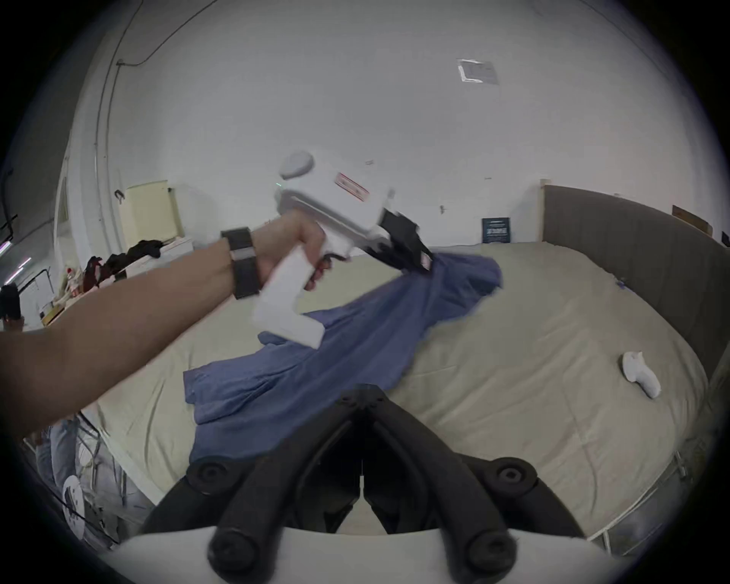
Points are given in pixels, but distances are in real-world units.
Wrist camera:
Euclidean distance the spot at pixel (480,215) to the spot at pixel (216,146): 1623 mm.
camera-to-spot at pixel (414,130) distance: 840 mm.
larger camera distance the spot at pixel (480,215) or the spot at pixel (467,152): The spot at pixel (480,215).
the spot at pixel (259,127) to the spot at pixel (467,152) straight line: 1118 mm.
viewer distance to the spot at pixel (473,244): 1054 mm.
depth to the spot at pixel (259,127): 885 mm.
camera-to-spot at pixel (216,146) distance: 937 mm.
